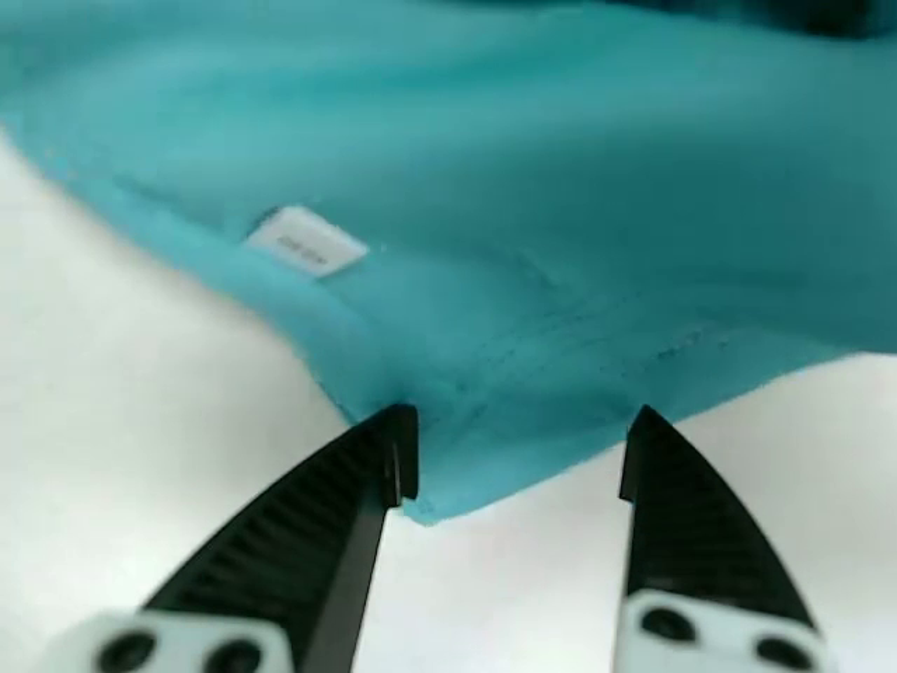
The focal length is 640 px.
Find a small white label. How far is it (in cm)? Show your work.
Position in the image: (302, 241)
Endpoints: (296, 267), (321, 216)
Size in the image = √((321 - 296)² + (267 - 216)²) = 57 px
Physical size ≈ 1.2 cm
Distance = focal length × physical size / size in the image = 640 × 1.2 / 57 = 13.5 cm
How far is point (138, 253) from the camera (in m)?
0.12
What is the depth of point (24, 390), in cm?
13.4
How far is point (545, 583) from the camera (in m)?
0.16
